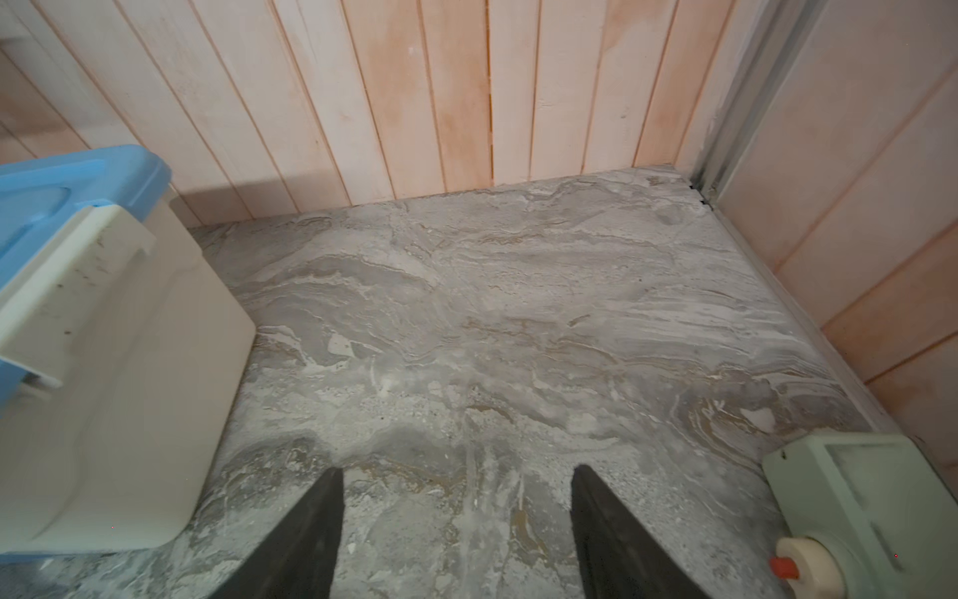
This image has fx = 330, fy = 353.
**Would lining up on the blue lid mean heading right?**
no

**Looking through the gripper camera, what's the vertical distance between the gripper's aim line and the blue lid?**
up 54 mm

**How far in front of the tool tip does the blue lid sit along the approach axis, ignoring sideways offset?**
165 mm

